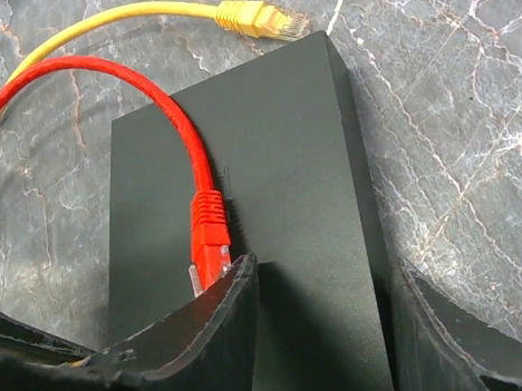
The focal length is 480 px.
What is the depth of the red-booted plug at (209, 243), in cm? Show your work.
Actual size ≈ 1.3 cm
Endpoints: (192, 243), (230, 243)
Size in the image = 230 − 192 = 38 px
Depth = focal length × actual size ÷ size in the image = 480 × 1.3 ÷ 38 = 16.4 cm
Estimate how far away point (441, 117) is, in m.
0.174
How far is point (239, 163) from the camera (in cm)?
16.8
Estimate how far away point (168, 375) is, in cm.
6.4
